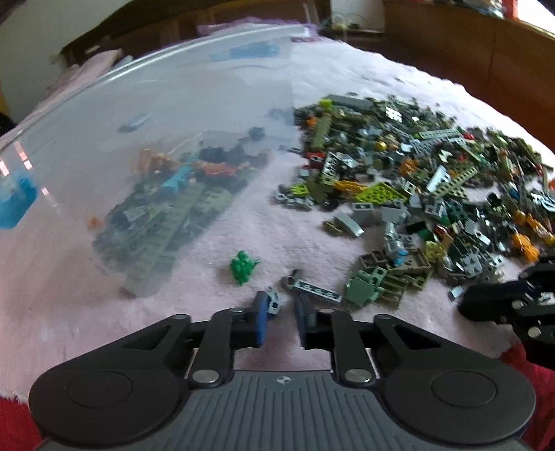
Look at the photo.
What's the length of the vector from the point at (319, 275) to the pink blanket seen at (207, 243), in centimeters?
9.2 centimeters.
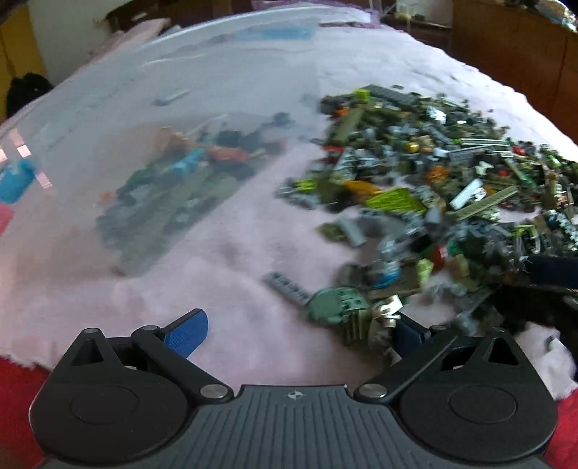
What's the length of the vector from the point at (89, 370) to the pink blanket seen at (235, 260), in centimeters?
13.2 centimeters.
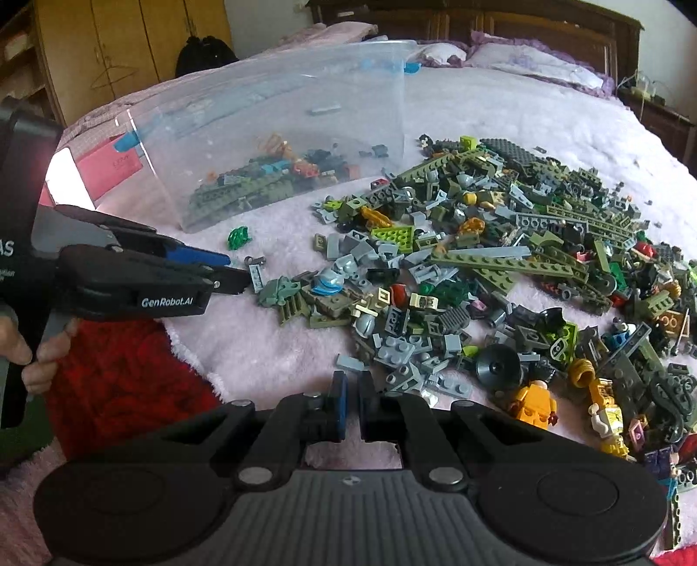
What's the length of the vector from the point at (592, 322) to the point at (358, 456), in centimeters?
16.3 centimeters.
